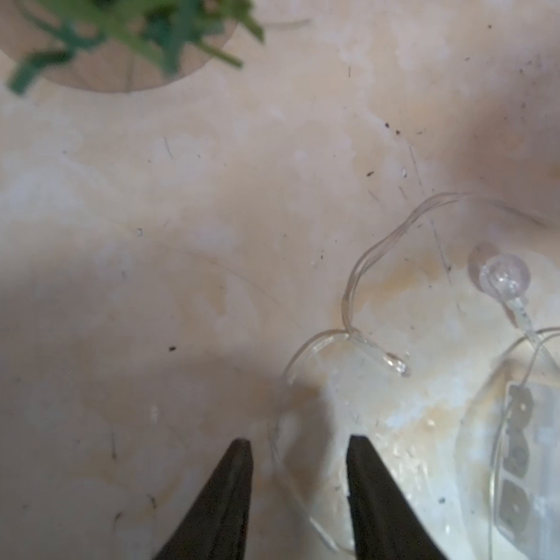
Would the hand remain short of the bulb at (506, 271) following a 10 cm forward move along its axis?
=> No
I need to center on the bulb at (506, 271). Shift left or right?
=> I'm going with right.
In the gripper's own coordinates, how far up or down is the bulb at (506, 271) from its approach axis, in centimeters?
=> Just 3.1 cm up.
